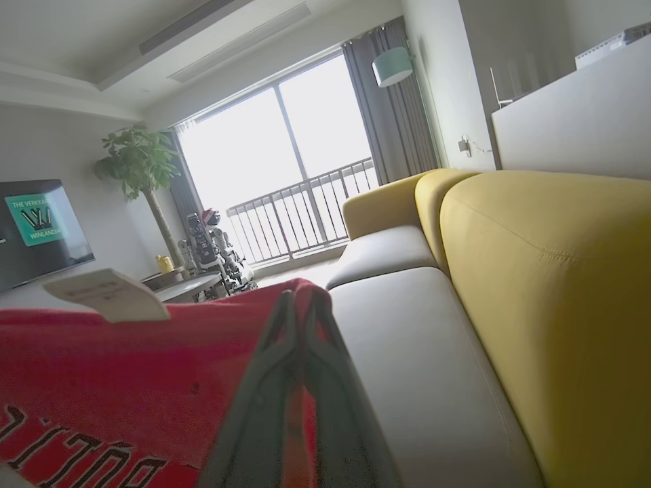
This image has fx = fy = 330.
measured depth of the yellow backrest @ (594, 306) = 0.40 m
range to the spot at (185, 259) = 3.02 m
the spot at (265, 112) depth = 3.25 m
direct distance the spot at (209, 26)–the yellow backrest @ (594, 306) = 2.95 m
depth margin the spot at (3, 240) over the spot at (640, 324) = 1.51 m
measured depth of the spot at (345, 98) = 3.11 m
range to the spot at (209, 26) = 2.47 m
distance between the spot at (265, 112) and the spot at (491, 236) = 2.99 m
